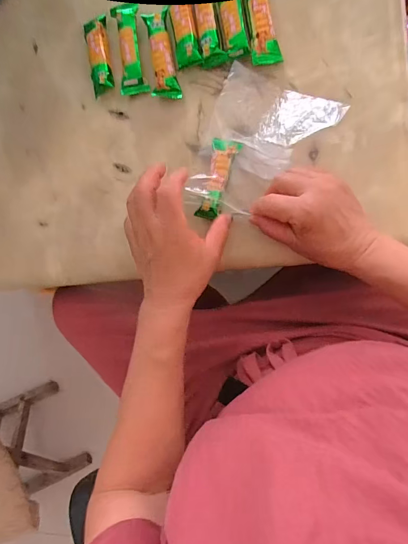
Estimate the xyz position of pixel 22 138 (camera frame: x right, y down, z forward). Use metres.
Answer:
(-0.218, -0.160, 0.417)

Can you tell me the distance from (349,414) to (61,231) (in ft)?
1.174

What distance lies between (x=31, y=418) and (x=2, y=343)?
1.979ft

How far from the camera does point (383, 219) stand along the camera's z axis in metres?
0.354

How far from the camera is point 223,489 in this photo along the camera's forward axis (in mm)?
221

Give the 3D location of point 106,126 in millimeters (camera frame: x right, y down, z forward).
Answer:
(-112, -168, 403)

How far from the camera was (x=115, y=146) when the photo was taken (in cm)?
40.2

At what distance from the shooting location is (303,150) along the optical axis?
370mm

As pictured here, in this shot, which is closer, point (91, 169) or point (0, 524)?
point (91, 169)

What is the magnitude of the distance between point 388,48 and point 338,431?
1.206ft

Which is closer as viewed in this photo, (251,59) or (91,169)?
(251,59)

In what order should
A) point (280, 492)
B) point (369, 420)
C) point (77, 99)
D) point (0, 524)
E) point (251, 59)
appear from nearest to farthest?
point (280, 492) → point (369, 420) → point (251, 59) → point (77, 99) → point (0, 524)

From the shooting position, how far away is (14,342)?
1.473 m

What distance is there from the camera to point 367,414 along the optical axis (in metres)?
0.237

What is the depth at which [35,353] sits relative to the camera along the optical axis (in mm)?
1520

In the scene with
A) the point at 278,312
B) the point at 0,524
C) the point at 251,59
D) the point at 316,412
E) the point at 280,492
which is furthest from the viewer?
the point at 0,524

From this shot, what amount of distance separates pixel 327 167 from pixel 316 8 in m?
0.163

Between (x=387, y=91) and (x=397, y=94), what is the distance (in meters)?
0.012

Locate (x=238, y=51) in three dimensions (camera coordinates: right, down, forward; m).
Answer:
(0.036, -0.227, 0.360)

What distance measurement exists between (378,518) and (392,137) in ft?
1.114

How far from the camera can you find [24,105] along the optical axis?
16.32 inches

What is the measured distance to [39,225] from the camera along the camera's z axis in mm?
424
